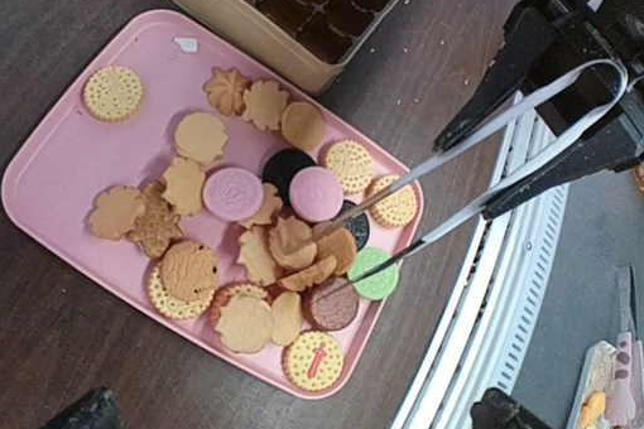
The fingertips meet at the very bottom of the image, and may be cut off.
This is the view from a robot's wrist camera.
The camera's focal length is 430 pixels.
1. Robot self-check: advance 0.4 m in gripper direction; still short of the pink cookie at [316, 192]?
no
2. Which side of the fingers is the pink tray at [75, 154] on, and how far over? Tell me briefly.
Estimate: 0.168 m left.
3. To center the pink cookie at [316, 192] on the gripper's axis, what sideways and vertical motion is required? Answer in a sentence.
Go 0.015 m right and 0.046 m down.
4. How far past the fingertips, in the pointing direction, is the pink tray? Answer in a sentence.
It's 0.215 m.
